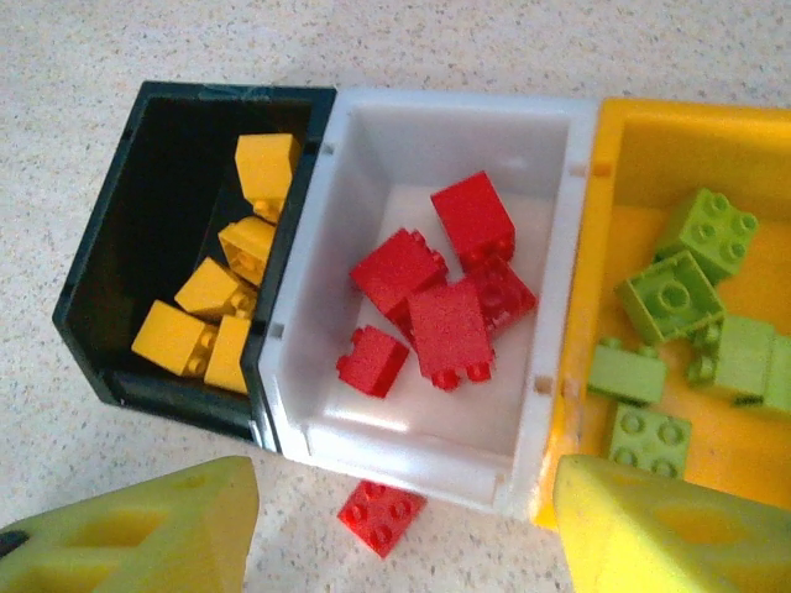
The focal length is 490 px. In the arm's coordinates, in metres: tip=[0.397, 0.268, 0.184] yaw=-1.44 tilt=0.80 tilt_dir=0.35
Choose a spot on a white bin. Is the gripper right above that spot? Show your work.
White bin: pixel (407, 137)
Spot straight below the gripper: (469, 469)
Gap right in the image ≈ -0.020 m
Gap up in the image ≈ 0.157 m
Image right, in the arm's axes = (cos(yaw), sin(yaw)) = (cos(-1.44), sin(-1.44)) = (0.130, -0.991)
Image up, in the arm's axes = (-sin(yaw), cos(yaw)) = (0.991, 0.130)
Move = gap right · image right + gap up · image up = -0.020 · (0.130, -0.991) + 0.157 · (0.991, 0.130) = (0.153, 0.040) m
New position = tip + move = (0.397, 0.268) + (0.153, 0.040) = (0.550, 0.308) m
Length of the move = √(0.153² + 0.040²) = 0.158 m
Lined up (within 0.02 m)? 0.158 ≥ 0.02, so no
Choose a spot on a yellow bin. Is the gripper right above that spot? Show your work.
Yellow bin: pixel (692, 137)
Spot straight below the gripper: (469, 469)
Gap right in the image ≈ 0.101 m
Gap up in the image ≈ 0.126 m
Image right, in the arm's axes = (cos(yaw), sin(yaw)) = (cos(-1.44), sin(-1.44)) = (0.130, -0.991)
Image up, in the arm's axes = (-sin(yaw), cos(yaw)) = (0.991, 0.130)
Move = gap right · image right + gap up · image up = 0.101 · (0.130, -0.991) + 0.126 · (0.991, 0.130) = (0.138, -0.084) m
New position = tip + move = (0.397, 0.268) + (0.138, -0.084) = (0.535, 0.184) m
Length of the move = √(0.138² + (-0.084)²) = 0.162 m
Lined up (within 0.02 m)? 0.162 ≥ 0.02, so no
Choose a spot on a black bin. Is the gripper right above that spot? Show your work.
Black bin: pixel (150, 173)
Spot straight below the gripper: (469, 469)
Gap right in the image ≈ -0.169 m
Gap up in the image ≈ 0.159 m
Image right, in the arm's axes = (cos(yaw), sin(yaw)) = (cos(-1.44), sin(-1.44)) = (0.130, -0.991)
Image up, in the arm's axes = (-sin(yaw), cos(yaw)) = (0.991, 0.130)
Move = gap right · image right + gap up · image up = -0.169 · (0.130, -0.991) + 0.159 · (0.991, 0.130) = (0.136, 0.188) m
New position = tip + move = (0.397, 0.268) + (0.136, 0.188) = (0.533, 0.456) m
Length of the move = √(0.136² + 0.188²) = 0.232 m
Lined up (within 0.02 m)? 0.232 ≥ 0.02, so no
